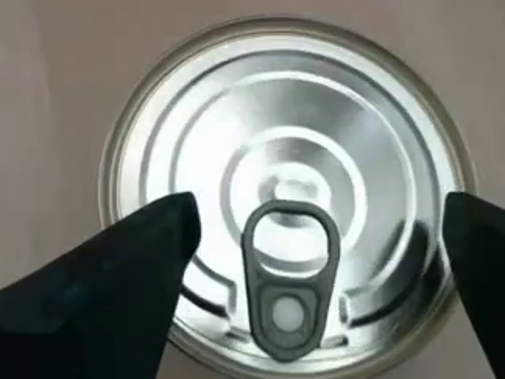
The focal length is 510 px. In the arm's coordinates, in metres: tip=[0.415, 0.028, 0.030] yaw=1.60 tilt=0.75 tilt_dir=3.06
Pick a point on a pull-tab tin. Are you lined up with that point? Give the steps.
Pull-tab tin: pixel (281, 187)
Where the gripper would land if lowered vertically: (308, 231)
Gap right in the image: about -0.006 m
Gap up in the image: about 0.009 m
Image right, in the arm's axes = (cos(yaw), sin(yaw)) = (cos(1.60), sin(1.60)) = (-0.029, 1.000)
Image up, in the arm's axes = (-sin(yaw), cos(yaw)) = (-1.000, -0.029)
Move = gap right * image right + gap up * image up = -0.006 * (-0.029, 1.000) + 0.009 * (-1.000, -0.029) = (-0.009, -0.006) m
New position = tip + move = (0.415, 0.028) + (-0.009, -0.006) = (0.406, 0.022) m
Distance to move = sqrt((-0.009)^2 + (-0.006)^2) = 0.011 m
Lined up (within 0.02 m)? 0.011 < 0.02, so yes
